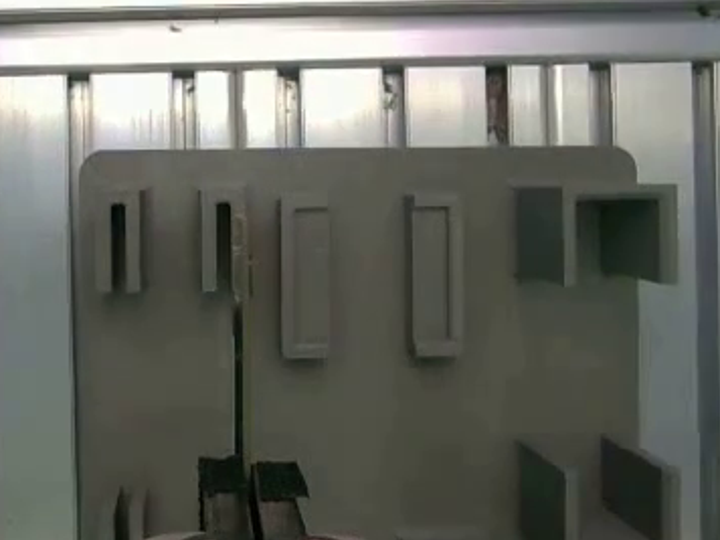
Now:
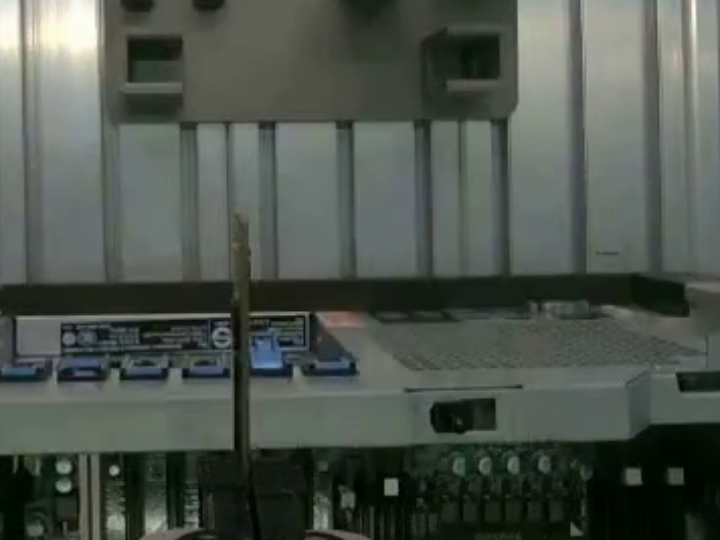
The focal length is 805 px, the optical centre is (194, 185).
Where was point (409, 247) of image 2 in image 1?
out of view
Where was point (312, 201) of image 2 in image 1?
out of view
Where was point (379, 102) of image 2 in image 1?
out of view
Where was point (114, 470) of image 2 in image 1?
out of view
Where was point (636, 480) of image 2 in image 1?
out of view
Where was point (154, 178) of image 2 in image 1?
out of view
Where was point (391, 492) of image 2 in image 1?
out of view
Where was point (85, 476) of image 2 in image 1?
out of view
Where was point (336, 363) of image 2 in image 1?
out of view
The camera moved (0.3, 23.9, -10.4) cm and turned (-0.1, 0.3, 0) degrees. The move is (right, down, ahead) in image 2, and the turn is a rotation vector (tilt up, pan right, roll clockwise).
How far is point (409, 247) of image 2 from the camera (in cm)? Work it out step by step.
Match in image 1: out of view, so can't triangulate
Depth by eye ≈ 40.7 cm
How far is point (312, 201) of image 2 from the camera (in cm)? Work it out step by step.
Match in image 1: out of view, so can't triangulate
Depth by eye ≈ 40.7 cm
